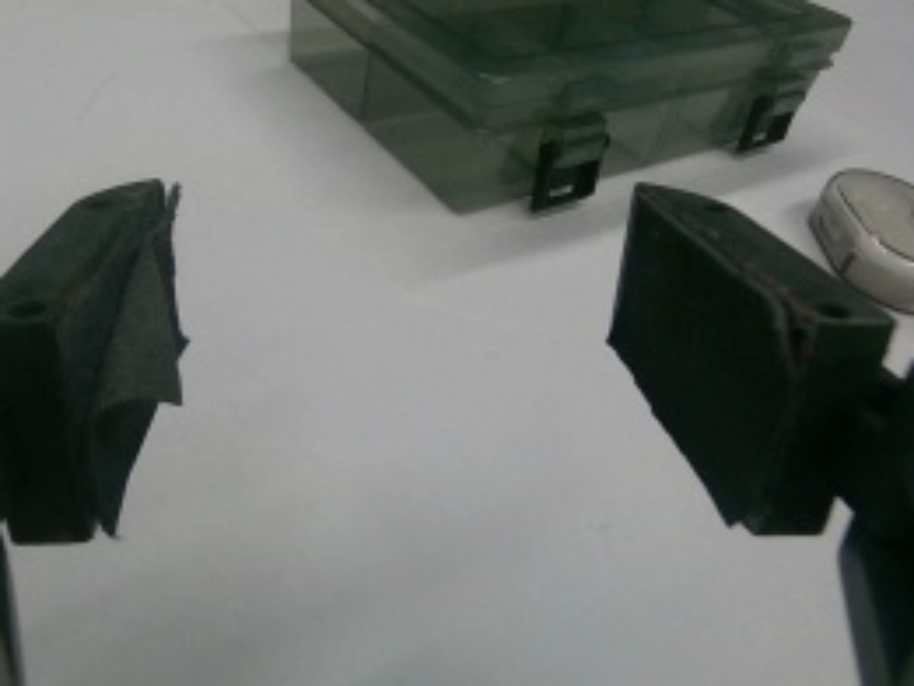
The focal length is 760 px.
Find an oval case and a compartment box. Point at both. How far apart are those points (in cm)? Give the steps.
Oval case: at (898, 239), depth ≈ 24.9 cm
Compartment box: at (565, 61), depth ≈ 24.1 cm
Gap in the image plane ≈ 12.6 cm
Depth gap = 24.9 − 24.1 = 0.8 cm
Straight-line distance = √(gap in the image plane² + depth gap²) = √(12.6² + 0.8²) = 12.6 cm
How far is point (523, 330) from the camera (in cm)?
21.6
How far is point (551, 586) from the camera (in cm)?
15.7
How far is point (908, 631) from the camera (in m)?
0.07
